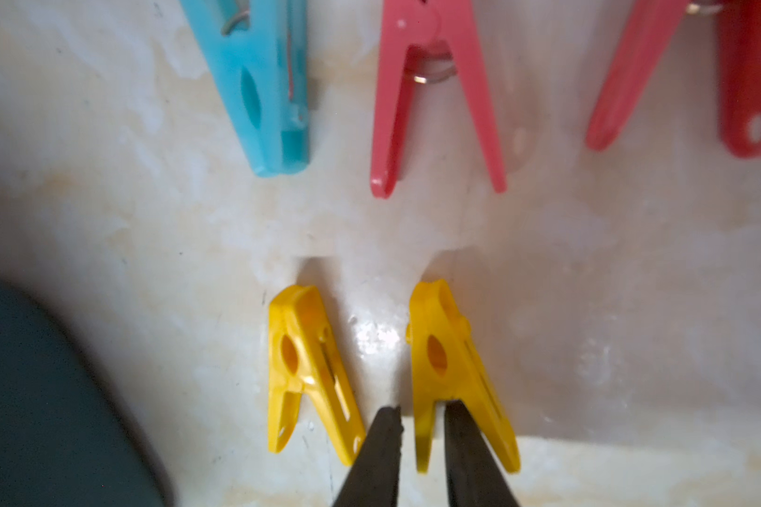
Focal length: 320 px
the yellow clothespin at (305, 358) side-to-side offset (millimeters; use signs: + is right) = -32
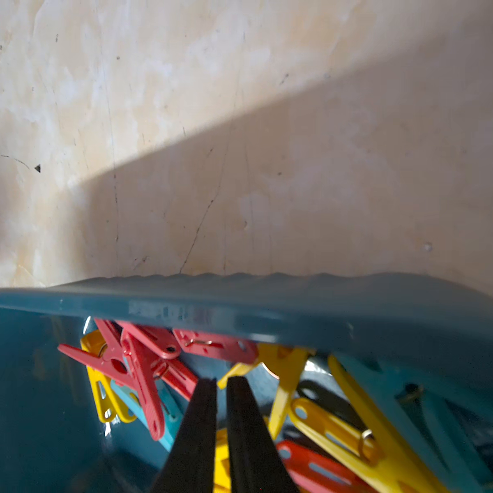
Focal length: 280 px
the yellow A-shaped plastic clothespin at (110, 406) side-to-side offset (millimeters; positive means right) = -72
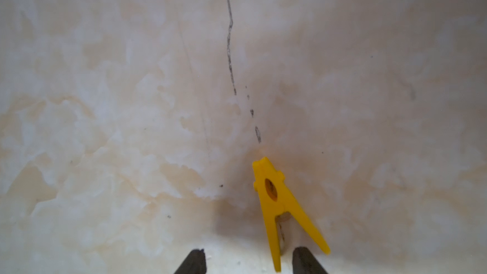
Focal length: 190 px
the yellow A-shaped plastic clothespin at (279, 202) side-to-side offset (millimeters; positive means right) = 16
